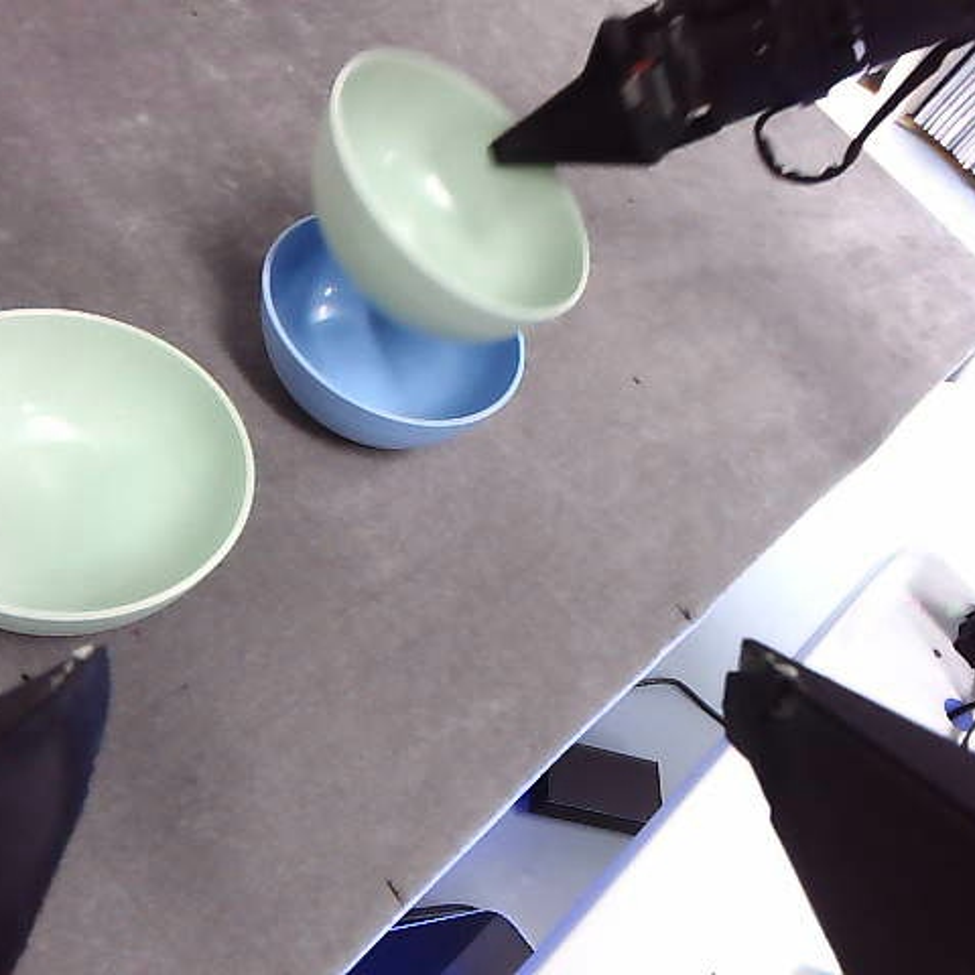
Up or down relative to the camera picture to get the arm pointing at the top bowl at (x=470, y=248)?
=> up
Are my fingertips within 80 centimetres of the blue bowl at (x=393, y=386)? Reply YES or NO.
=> YES
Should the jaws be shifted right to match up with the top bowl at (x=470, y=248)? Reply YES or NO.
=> YES
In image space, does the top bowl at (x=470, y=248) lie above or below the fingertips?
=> above
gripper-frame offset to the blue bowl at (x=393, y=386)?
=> left by 1.6 centimetres, down by 5.1 centimetres and forward by 37.1 centimetres
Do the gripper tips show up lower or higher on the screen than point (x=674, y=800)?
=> higher
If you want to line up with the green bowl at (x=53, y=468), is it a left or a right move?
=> left
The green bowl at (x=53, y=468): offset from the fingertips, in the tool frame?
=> left by 15.5 centimetres, down by 5.6 centimetres and forward by 25.3 centimetres
